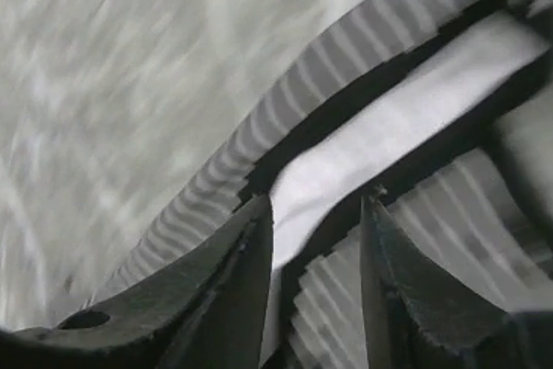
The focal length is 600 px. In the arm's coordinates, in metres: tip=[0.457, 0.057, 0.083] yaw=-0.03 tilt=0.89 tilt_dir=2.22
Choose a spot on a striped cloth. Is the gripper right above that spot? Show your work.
Striped cloth: pixel (392, 103)
Where the gripper would land: (439, 159)
Error right in the picture ~ -0.015 m
Error up in the picture ~ 0.019 m
Picture right, in the arm's axes = (cos(yaw), sin(yaw)) = (cos(-0.03), sin(-0.03)) = (1.000, -0.030)
Picture up, in the arm's axes = (-sin(yaw), cos(yaw)) = (0.030, 1.000)
Move = error right * picture right + error up * picture up = -0.015 * (1.000, -0.030) + 0.019 * (0.030, 1.000) = (-0.014, 0.019) m
Target = tip + move = (0.457, 0.057) + (-0.014, 0.019) = (0.443, 0.076) m
Distance to move = sqrt((-0.014)**2 + 0.019**2) = 0.024 m
Lined up (within 0.02 m)? 0.024 >= 0.02, so no
